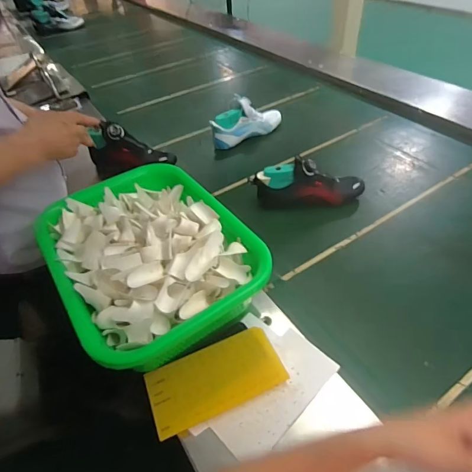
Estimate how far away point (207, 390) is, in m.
0.520
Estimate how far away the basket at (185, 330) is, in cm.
62.6
